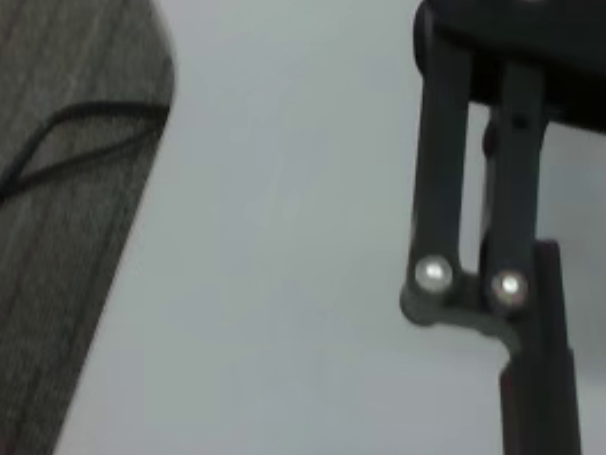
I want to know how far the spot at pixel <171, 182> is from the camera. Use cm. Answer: Maybe 30.7 centimetres.
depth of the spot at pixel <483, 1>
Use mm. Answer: Around 177 millimetres.
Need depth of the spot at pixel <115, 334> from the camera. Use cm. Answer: About 28.8 centimetres from the camera.
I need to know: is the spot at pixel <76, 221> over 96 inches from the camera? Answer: no
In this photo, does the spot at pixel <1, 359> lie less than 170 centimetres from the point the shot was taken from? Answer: yes
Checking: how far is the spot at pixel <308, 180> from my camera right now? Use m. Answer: Somewhere near 0.304 metres.
